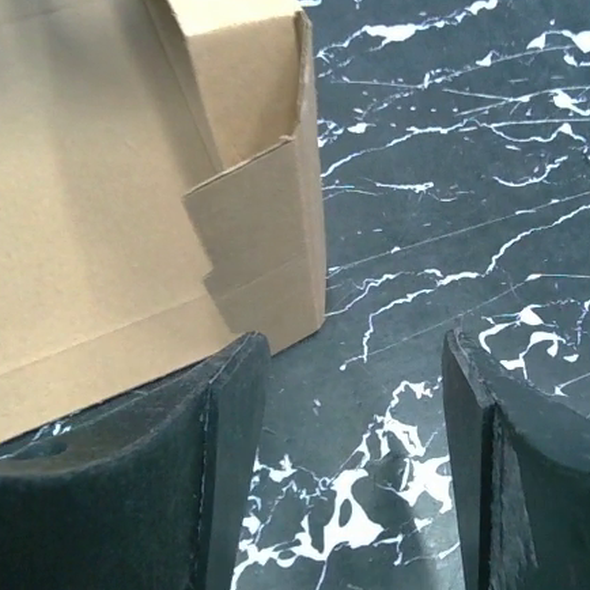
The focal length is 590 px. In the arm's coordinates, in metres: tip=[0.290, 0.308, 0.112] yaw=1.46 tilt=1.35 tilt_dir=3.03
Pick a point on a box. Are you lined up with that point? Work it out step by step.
Box: pixel (37, 199)
Where the gripper would land if lowered straight down: (350, 428)
Gap right in the picture ~ -0.145 m
Gap up in the picture ~ 0.101 m
Picture right, in the arm's axes = (cos(yaw), sin(yaw)) = (cos(1.46), sin(1.46)) = (0.111, 0.994)
Picture up, in the arm's axes = (-sin(yaw), cos(yaw)) = (-0.994, 0.111)
Move = gap right * picture right + gap up * picture up = -0.145 * (0.111, 0.994) + 0.101 * (-0.994, 0.111) = (-0.116, -0.133) m
Goal = tip + move = (0.290, 0.308) + (-0.116, -0.133) = (0.174, 0.175) m
Distance to move = sqrt((-0.116)**2 + (-0.133)**2) = 0.176 m
Lined up (within 0.02 m)? 0.176 >= 0.02, so no
